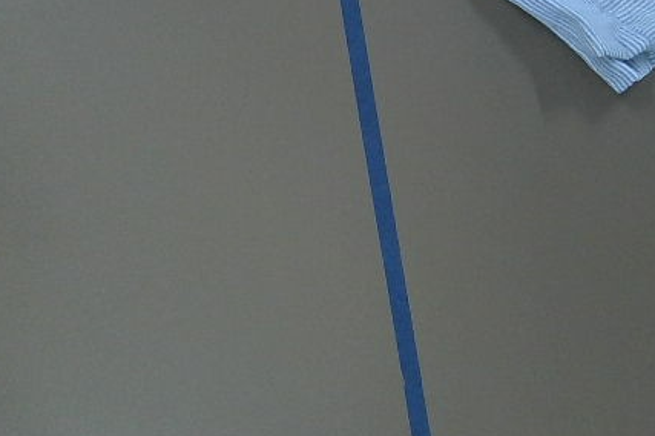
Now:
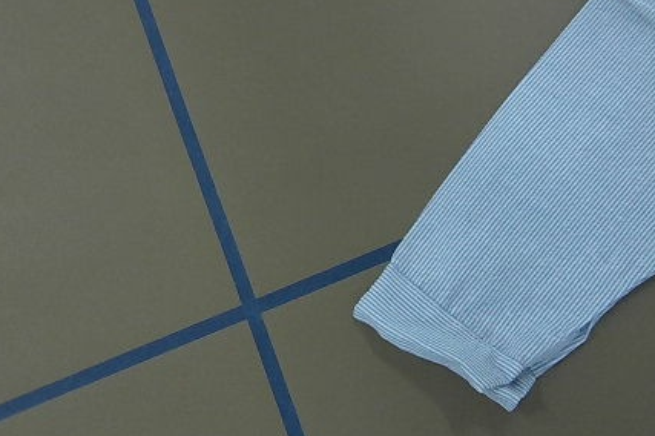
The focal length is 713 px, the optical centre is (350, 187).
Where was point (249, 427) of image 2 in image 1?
[305, 51]
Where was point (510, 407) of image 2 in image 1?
[620, 88]
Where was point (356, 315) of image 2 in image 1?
out of view
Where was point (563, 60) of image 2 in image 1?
out of view
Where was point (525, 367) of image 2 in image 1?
[648, 48]
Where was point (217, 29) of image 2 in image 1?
out of view
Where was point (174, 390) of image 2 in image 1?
out of view
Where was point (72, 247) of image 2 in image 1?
out of view
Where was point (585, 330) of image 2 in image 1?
out of view
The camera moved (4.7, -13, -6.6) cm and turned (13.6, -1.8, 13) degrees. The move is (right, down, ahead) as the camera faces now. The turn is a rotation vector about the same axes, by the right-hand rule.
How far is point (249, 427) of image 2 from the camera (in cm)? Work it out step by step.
Same point in image 1: (305, 51)
Lens distortion: small
Without the rotation = (305, 51) rotated by (-13.6, 1.8, -13) degrees = (318, 231)
Parallax in y = 231 - 427 = -196 px
Pixels from centre = 231 - 187 = 44 px
Depth = (focal length · move down - pixels from centre · move ahead) / parallax = (713 · (-13) - 44 · (-6.6)) / (-196) = (-9269 - (-290.4)) / (-196) = -8978.6 / (-196) = 45.8 cm
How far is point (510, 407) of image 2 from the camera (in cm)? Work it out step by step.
Same point in image 1: (620, 88)
Lens distortion: small
Without the rotation = (620, 88) rotated by (-13.6, 1.8, -13) degrees = (632, 196)
Parallax in y = 196 - 407 = -211 px
Pixels from centre = 196 - 187 = 9 px
Depth = (focal length · move down - pixels from centre · move ahead) / parallax = (713 · (-13) - 9 · (-6.6)) / (-211) = (-9269 - (-59.4)) / (-211) = -9209.6 / (-211) = 43.6 cm
